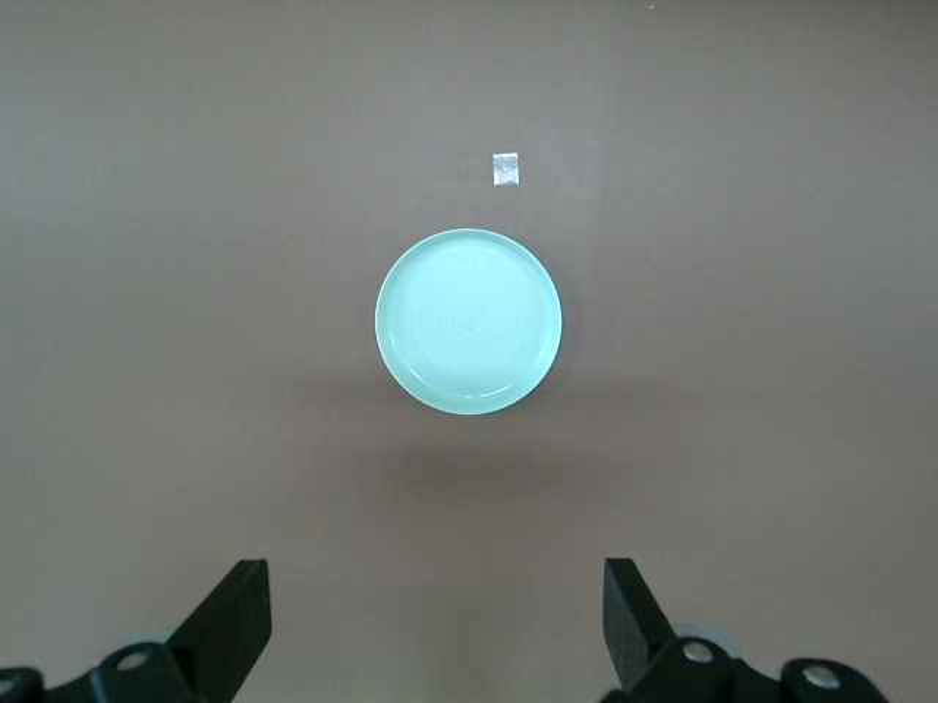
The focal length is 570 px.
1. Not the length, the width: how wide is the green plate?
183 millimetres
